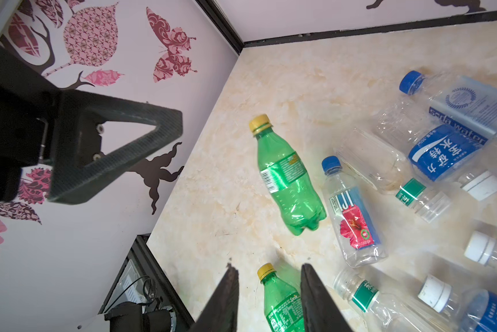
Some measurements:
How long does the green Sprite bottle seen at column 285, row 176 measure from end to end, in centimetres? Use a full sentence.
The true length of the green Sprite bottle seen at column 285, row 176, not its pixel size, is 16.1cm.
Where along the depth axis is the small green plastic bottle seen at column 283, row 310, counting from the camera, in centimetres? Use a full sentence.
The small green plastic bottle seen at column 283, row 310 sits 28.1cm from the camera.
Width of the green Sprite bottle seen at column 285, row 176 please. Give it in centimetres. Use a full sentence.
Side to side, the width of the green Sprite bottle seen at column 285, row 176 is about 5.5cm.
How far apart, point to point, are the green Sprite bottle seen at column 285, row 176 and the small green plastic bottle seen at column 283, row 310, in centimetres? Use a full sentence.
distance from the green Sprite bottle seen at column 285, row 176 to the small green plastic bottle seen at column 283, row 310 is roughly 18.9cm
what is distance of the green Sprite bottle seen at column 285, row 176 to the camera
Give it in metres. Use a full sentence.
In this image, the depth of the green Sprite bottle seen at column 285, row 176 is roughly 0.246m.
